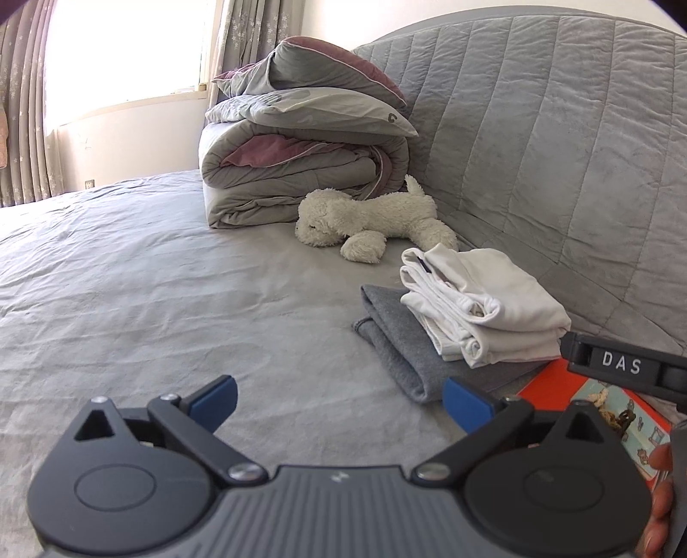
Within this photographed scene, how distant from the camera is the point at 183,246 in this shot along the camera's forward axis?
1.952 ft

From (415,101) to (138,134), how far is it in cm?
213.9

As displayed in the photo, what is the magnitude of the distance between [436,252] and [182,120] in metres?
2.417

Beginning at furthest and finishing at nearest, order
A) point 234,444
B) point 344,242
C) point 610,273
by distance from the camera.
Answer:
point 344,242 → point 610,273 → point 234,444

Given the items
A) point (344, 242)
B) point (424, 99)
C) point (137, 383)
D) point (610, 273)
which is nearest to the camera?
point (137, 383)

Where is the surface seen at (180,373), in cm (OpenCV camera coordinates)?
(-17.9, 8.1, 32.6)

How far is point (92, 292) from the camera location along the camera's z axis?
1.415ft

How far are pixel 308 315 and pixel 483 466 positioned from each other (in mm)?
387

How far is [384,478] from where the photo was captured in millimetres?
59

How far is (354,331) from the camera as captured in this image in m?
0.414

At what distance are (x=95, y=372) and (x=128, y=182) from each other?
49.28 inches

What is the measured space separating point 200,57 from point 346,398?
275.7cm

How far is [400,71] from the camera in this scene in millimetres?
855

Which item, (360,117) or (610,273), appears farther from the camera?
(360,117)

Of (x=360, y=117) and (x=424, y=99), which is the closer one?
(x=360, y=117)

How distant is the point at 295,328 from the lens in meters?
0.414

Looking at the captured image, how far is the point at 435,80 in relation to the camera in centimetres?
71.1

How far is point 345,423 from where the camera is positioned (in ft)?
0.959

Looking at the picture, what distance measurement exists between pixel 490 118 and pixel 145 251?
79.1 centimetres

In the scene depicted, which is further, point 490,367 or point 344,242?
point 344,242

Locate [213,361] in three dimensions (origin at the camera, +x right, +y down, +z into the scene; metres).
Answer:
(-0.145, 0.069, 0.349)

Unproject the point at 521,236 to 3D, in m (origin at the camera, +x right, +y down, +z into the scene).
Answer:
(0.345, -0.124, 0.527)

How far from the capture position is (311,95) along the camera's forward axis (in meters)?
0.567
